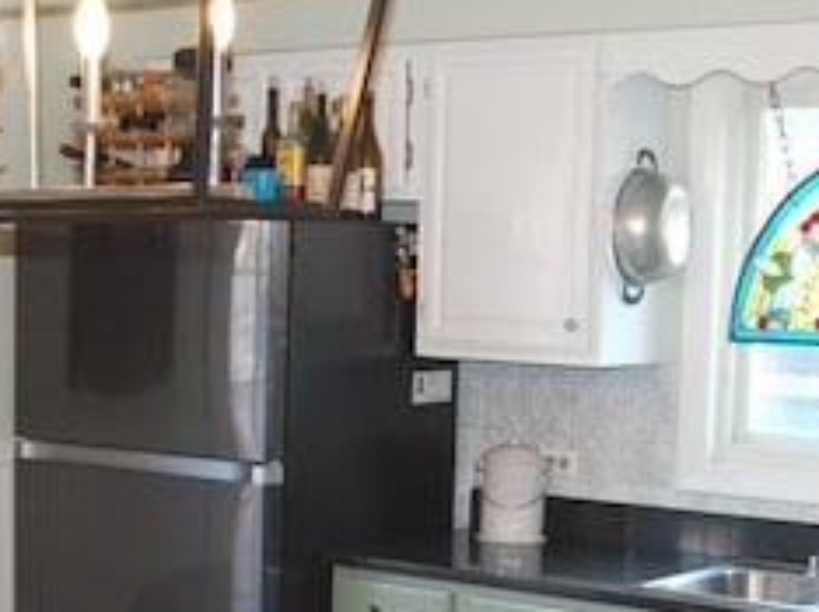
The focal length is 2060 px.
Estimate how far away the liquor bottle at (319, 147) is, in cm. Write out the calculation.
Endpoints: (323, 90), (318, 204)
True size: about 26.6 cm
Size in pixels = sqrt((323 - 318)^2 + (204 - 90)^2) = 114 px
Distance from the camera = focal length * true size / size in pixels = 2060 * 26.6 / 114 = 480.7 cm
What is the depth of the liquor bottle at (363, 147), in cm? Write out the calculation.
Endpoints: (374, 97), (352, 211)
True size: about 26.7 cm
Size in pixels = sqrt((374 - 352)^2 + (211 - 97)^2) = 116 px
Distance from the camera = focal length * true size / size in pixels = 2060 * 26.7 / 116 = 474.2 cm
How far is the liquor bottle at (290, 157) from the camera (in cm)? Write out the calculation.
Endpoints: (292, 104), (292, 200)
True size: about 22.3 cm
Size in pixels = 200 - 104 = 96 px
Distance from the camera = focal length * true size / size in pixels = 2060 * 22.3 / 96 = 478.5 cm
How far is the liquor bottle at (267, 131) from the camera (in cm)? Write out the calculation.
Endpoints: (276, 83), (254, 167)
True size: about 20.3 cm
Size in pixels = sqrt((276 - 254)^2 + (167 - 83)^2) = 87 px
Distance from the camera = focal length * true size / size in pixels = 2060 * 20.3 / 87 = 480.7 cm
